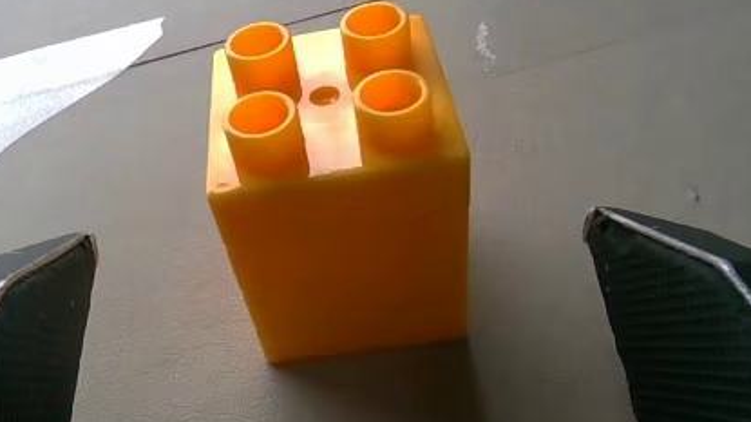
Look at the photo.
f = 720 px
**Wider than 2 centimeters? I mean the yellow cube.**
yes

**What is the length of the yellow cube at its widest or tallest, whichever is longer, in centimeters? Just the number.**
4.8

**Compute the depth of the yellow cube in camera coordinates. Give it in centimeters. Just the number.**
8.9

